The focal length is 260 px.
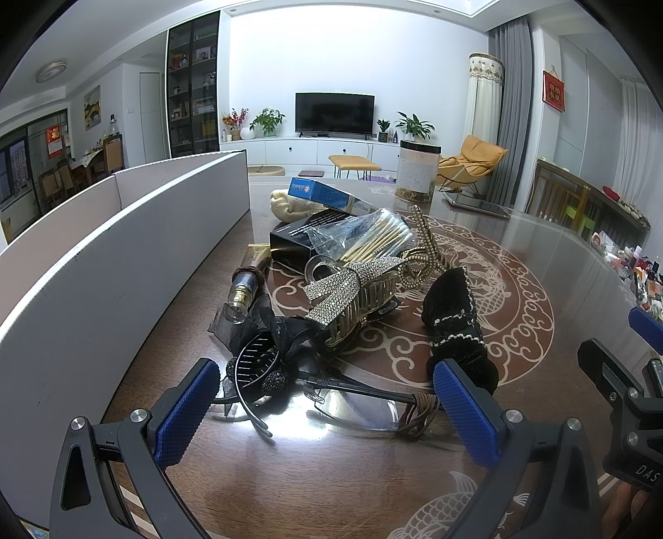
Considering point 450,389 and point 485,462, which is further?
point 450,389

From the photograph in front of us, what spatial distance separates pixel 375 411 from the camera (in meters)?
0.13

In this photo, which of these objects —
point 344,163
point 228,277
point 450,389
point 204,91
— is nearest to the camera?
point 450,389

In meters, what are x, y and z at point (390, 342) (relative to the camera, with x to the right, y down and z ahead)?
(0.044, 0.035, 0.168)

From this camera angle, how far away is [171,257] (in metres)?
0.18

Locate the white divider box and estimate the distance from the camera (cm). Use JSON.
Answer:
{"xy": [124, 249], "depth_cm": 12.0}

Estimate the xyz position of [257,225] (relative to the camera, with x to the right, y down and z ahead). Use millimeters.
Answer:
(-87, -83, 304)

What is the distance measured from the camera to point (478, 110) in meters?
1.71

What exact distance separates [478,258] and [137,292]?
0.34m

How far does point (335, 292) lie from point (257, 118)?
2.89 meters

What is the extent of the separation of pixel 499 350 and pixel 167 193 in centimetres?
28.1

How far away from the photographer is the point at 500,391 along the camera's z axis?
5.19 inches

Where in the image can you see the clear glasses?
[360,409]

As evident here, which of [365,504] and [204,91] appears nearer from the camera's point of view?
[365,504]

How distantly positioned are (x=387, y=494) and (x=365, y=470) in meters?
0.02

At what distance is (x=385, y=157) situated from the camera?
7.383 ft

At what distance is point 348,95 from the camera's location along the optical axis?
78.39 inches

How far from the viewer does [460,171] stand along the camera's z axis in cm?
144.5

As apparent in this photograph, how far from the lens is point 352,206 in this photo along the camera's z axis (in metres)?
0.26
